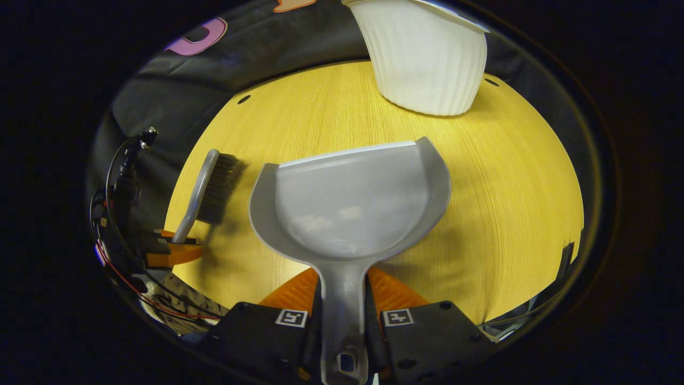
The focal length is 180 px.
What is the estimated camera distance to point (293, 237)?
168 mm

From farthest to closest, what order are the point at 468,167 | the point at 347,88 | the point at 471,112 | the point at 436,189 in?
1. the point at 347,88
2. the point at 471,112
3. the point at 468,167
4. the point at 436,189

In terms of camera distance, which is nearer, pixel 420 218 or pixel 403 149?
pixel 420 218

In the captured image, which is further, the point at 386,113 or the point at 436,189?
the point at 386,113

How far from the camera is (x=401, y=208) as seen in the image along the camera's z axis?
158 mm

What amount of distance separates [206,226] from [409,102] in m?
0.419

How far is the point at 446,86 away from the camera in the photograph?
147 millimetres

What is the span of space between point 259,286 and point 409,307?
18.6cm

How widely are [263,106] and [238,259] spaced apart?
1.354ft

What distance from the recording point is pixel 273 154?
0.257 metres

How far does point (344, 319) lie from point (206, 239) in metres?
0.282

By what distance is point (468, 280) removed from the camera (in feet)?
0.391

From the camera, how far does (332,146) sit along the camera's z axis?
0.233 metres

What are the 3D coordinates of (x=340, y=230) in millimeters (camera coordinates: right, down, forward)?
(-2, 37, 164)

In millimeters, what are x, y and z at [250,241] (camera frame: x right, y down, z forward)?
(-125, 69, 202)

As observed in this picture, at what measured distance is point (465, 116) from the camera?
0.200 metres

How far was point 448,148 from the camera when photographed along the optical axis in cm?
18.6

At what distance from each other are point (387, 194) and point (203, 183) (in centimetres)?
26.0

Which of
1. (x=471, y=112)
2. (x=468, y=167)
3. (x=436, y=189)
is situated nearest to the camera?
(x=436, y=189)

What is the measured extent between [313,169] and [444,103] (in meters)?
0.216

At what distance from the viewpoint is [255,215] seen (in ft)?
0.505

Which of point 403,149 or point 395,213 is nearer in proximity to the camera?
point 395,213

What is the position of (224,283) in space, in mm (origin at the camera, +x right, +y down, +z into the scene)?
(-182, 152, 183)
